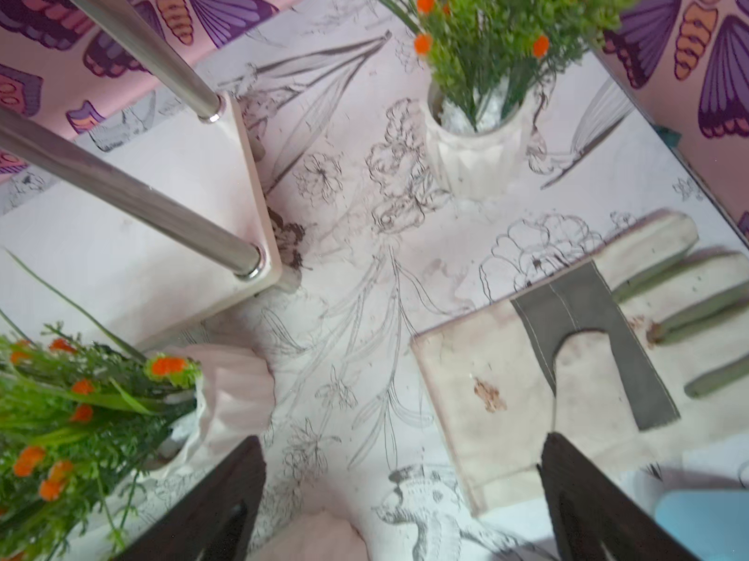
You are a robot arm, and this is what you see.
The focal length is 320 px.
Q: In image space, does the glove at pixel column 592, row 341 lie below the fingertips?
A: No
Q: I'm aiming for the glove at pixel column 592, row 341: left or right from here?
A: Right
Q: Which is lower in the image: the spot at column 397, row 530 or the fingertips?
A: The spot at column 397, row 530
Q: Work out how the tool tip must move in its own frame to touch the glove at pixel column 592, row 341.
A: 0.143 m right / 0.060 m down / 0.132 m forward
